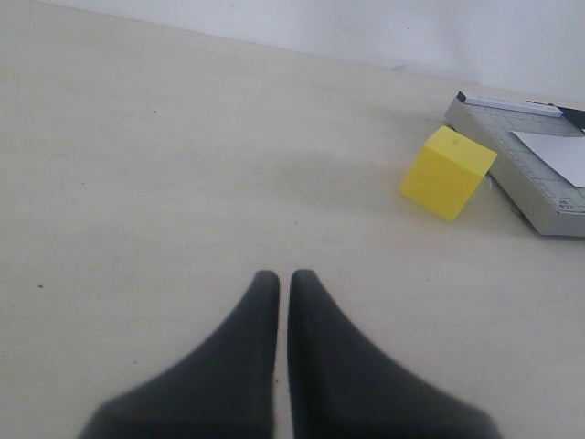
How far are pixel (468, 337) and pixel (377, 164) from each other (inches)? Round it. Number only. 8
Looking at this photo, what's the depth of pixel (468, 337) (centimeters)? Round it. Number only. 33
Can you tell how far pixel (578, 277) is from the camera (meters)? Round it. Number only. 0.42
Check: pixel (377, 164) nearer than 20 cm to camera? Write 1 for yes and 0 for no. 0
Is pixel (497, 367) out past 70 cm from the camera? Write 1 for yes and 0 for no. 0
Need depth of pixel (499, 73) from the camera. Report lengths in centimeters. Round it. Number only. 76
